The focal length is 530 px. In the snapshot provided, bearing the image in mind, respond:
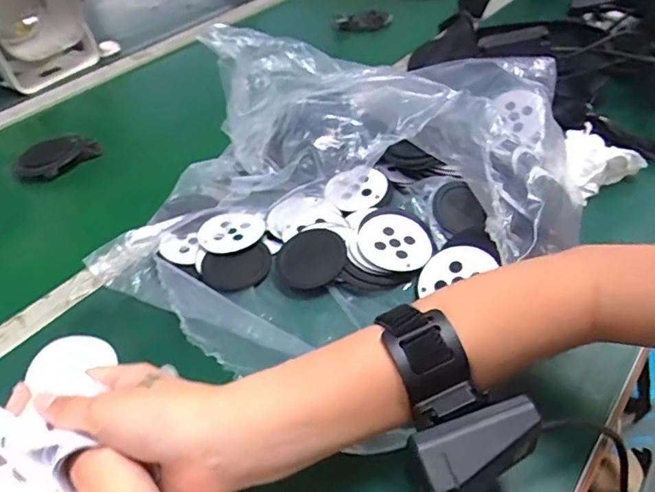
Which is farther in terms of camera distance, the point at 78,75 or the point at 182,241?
the point at 78,75

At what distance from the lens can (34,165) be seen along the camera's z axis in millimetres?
683

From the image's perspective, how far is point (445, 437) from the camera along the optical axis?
258 mm

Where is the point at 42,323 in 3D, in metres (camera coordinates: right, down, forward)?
(-0.245, 0.066, 0.457)

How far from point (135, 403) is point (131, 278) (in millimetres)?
222

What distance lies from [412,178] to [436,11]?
775mm

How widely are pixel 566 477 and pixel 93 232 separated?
930 millimetres

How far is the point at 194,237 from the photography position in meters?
0.51

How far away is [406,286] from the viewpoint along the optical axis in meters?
0.44

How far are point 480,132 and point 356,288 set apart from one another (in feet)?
0.64

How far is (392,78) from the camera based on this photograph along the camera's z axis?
0.49 m

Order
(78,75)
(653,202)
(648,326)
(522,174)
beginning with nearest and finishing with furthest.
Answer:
(648,326) → (522,174) → (653,202) → (78,75)

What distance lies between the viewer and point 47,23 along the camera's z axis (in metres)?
0.90

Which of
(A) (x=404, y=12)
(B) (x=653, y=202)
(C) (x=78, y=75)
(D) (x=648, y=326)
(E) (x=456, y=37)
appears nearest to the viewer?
(D) (x=648, y=326)

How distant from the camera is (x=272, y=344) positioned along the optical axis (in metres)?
0.39

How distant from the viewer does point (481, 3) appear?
0.89 meters

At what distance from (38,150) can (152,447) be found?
1.851ft

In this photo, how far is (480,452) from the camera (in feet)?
0.83

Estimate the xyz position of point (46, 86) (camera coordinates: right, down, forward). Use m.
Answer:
(-0.453, -0.256, 0.857)

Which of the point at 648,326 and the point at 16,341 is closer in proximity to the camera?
the point at 648,326

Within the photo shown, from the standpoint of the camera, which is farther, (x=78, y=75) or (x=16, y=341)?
(x=78, y=75)

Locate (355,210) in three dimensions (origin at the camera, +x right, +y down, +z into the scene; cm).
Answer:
(2.7, -3.4, 51.3)

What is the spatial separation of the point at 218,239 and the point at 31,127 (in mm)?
557
